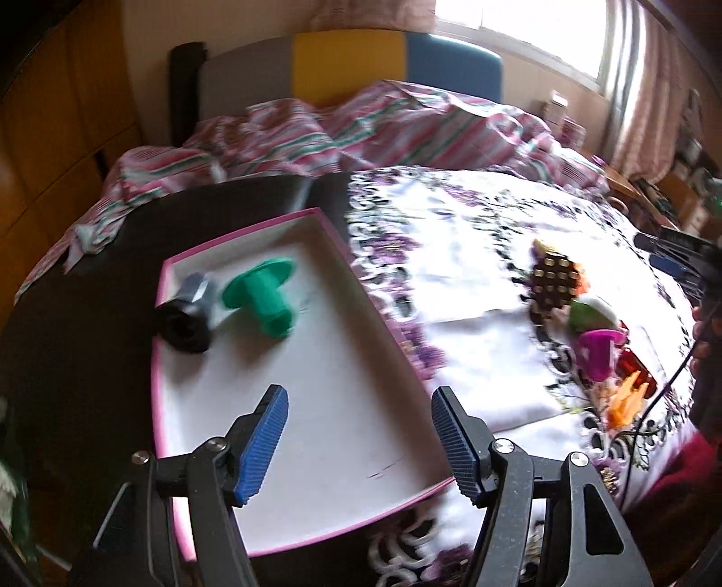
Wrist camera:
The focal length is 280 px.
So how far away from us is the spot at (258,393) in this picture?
The camera's distance to the spot at (258,393) comes out to 200 millimeters.
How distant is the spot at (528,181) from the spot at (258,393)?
The spot at (528,181) lies at a distance from the spot at (258,393) of about 618 millimeters.
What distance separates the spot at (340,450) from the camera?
The camera is separated from the spot at (340,450) by 174 millimeters.
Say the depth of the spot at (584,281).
The spot at (584,281) appears at a camera distance of 265 millimeters.
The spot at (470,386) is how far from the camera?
Relative to the camera, the spot at (470,386) sits at a depth of 205 millimeters.
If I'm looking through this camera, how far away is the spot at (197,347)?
In camera coordinates, the spot at (197,347) has a depth of 214 millimeters.
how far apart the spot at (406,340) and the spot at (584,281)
The real-world distance between the spot at (406,340) and the spot at (584,281) is approximately 258 millimeters.
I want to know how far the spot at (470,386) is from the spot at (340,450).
Taking depth into account, the spot at (470,386) and the spot at (340,450) are 113 millimeters apart.
